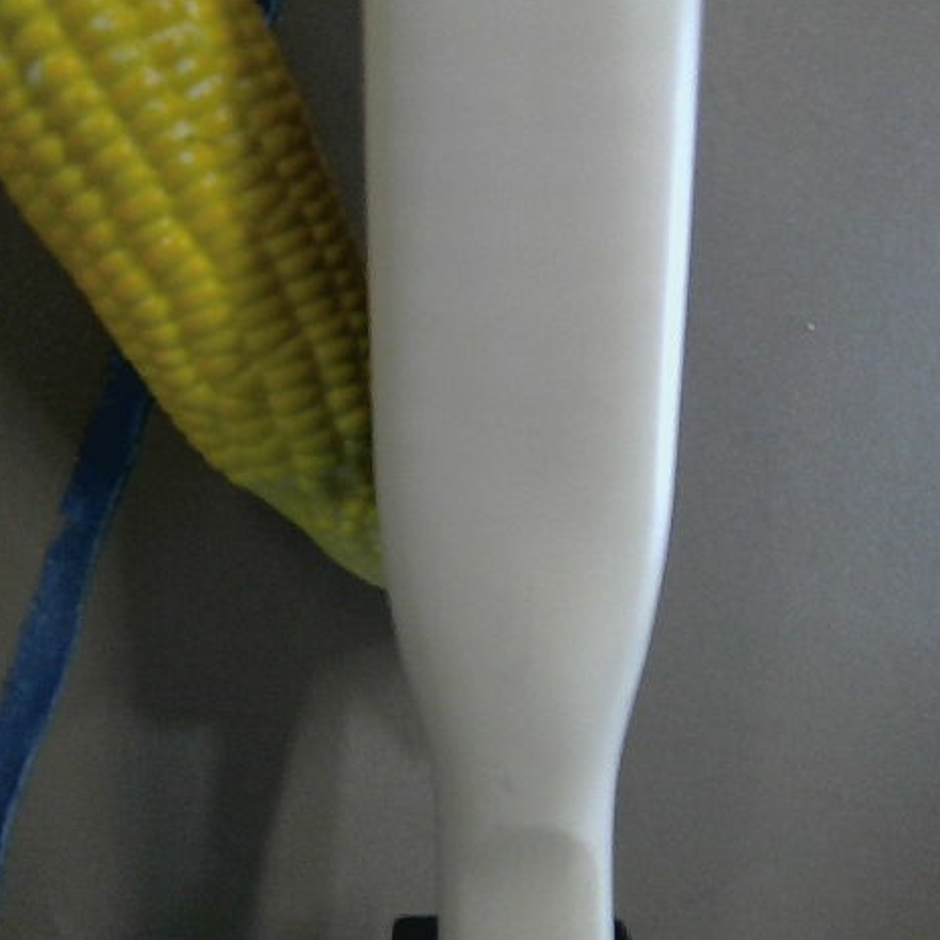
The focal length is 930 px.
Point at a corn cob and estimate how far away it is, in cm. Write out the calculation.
Position in the image: (136, 114)
Endpoints: (96, 306), (314, 149)
Apparent span = √((314 - 96)² + (306 - 149)²) = 269 px
Real span ≈ 4.1 cm
Distance = focal length × real span / apparent span = 930 × 4.1 / 269 = 14.2 cm
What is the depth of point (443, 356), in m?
0.106
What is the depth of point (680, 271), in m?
0.108
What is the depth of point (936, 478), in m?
0.223
